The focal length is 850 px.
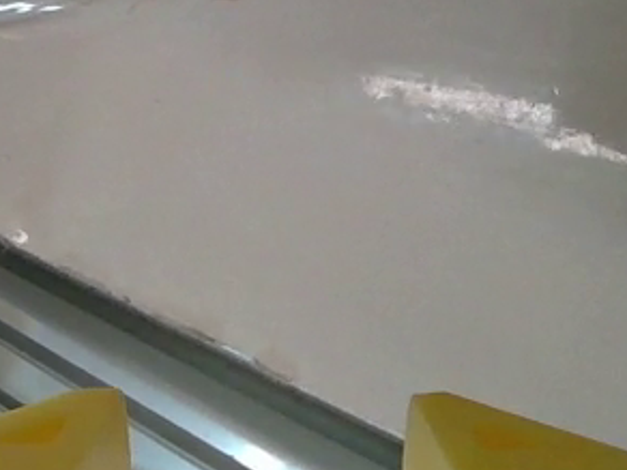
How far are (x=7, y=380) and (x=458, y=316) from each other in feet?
0.563

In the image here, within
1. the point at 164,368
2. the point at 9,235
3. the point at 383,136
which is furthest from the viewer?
the point at 9,235

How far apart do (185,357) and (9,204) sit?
0.214 feet

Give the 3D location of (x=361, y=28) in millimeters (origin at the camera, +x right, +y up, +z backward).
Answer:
(7, 32, -128)

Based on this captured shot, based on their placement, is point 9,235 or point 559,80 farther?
point 9,235

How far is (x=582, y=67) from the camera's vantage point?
110 mm

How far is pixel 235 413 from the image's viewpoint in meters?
0.193

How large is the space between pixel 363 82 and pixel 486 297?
0.127 feet

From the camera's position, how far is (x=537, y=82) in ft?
0.377

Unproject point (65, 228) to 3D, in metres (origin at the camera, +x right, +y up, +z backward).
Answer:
(-0.061, 0.002, -0.205)

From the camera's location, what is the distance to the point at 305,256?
0.157 metres

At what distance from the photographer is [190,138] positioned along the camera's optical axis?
0.163m

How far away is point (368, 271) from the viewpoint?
149mm

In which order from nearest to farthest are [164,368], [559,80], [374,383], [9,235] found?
[559,80] < [374,383] < [164,368] < [9,235]

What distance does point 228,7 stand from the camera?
0.142 m

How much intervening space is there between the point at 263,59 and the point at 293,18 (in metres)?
0.011

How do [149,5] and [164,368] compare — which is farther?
[164,368]

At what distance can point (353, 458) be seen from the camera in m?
0.174

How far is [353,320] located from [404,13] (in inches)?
2.32

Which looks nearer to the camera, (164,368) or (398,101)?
(398,101)

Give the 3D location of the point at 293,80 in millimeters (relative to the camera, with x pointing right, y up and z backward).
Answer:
(-3, 26, -141)

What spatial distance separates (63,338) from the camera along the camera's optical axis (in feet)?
0.752

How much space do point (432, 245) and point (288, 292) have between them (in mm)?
36
